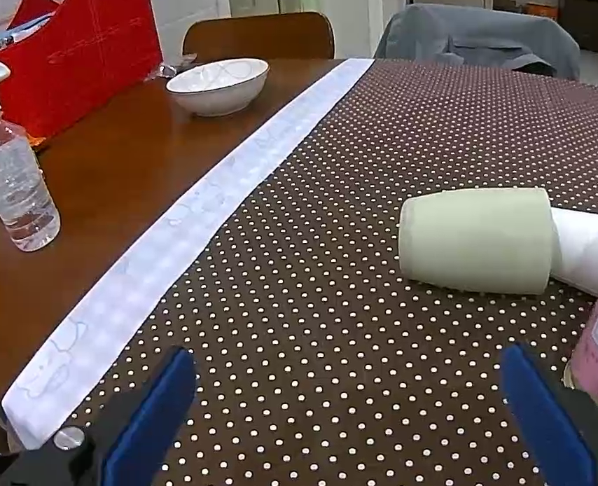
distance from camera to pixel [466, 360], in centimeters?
25.6cm
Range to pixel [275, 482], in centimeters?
21.0cm
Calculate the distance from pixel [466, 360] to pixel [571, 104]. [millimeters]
547mm
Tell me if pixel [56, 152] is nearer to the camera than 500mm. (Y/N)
N
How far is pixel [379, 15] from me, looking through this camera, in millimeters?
2145mm
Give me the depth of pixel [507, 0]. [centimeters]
380.6cm
